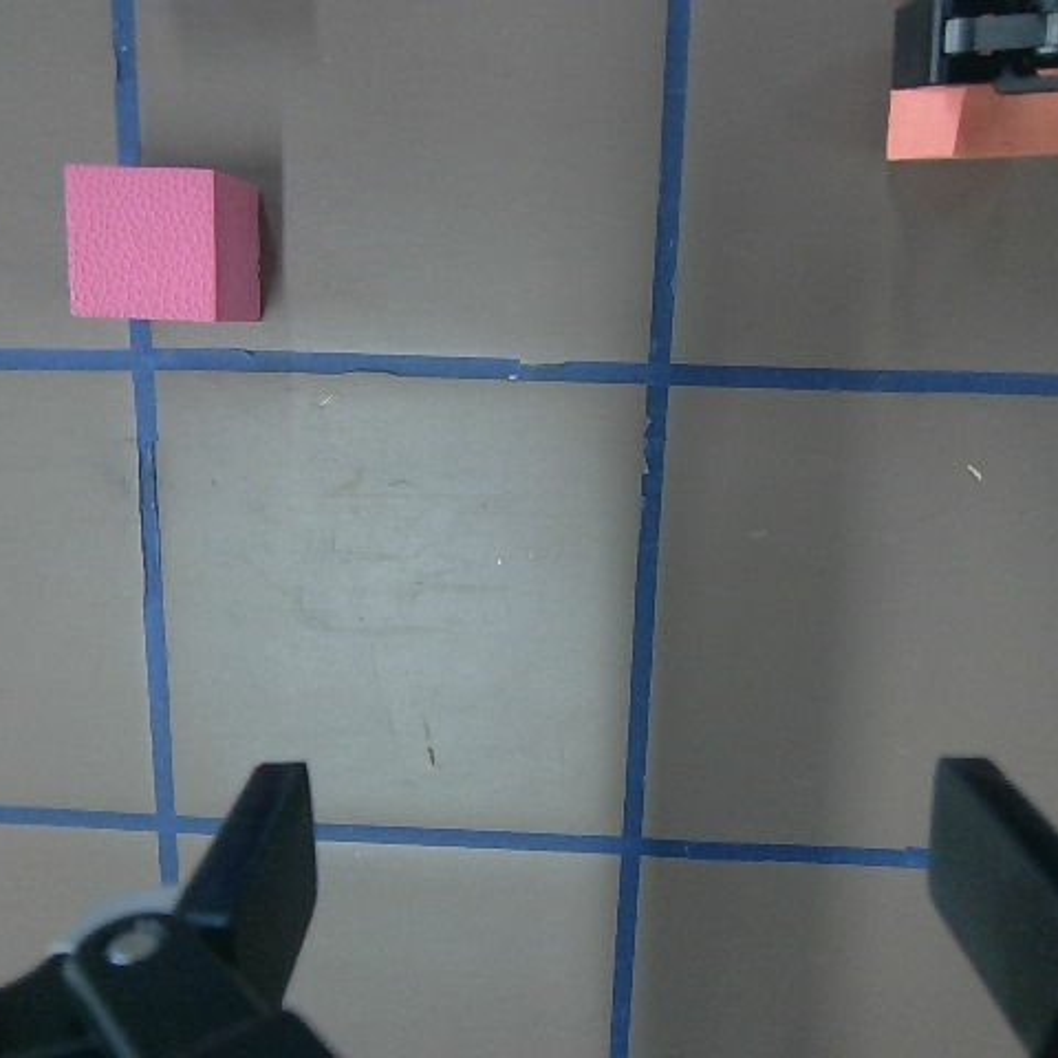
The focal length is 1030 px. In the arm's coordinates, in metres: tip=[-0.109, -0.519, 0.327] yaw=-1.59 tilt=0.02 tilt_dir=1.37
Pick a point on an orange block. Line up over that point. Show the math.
Orange block: at (942, 120)
Spot straight below the gripper: (604, 467)
Error right in the image ~ 0.130 m
Error up in the image ~ 0.141 m
Image right, in the arm's axes = (cos(yaw), sin(yaw)) = (cos(-1.59), sin(-1.59)) = (-0.019, -1.000)
Image up, in the arm's axes = (-sin(yaw), cos(yaw)) = (1.000, -0.019)
Move = error right * image right + error up * image up = 0.130 * (-0.019, -1.000) + 0.141 * (1.000, -0.019) = (0.139, -0.133) m
Target = tip + move = (-0.109, -0.519) + (0.139, -0.133) = (0.030, -0.652) m
Length of the move = sqrt(0.139**2 + (-0.133)**2) = 0.192 m
Lined up to begin with (within 0.02 m)? 0.192 >= 0.02, so no
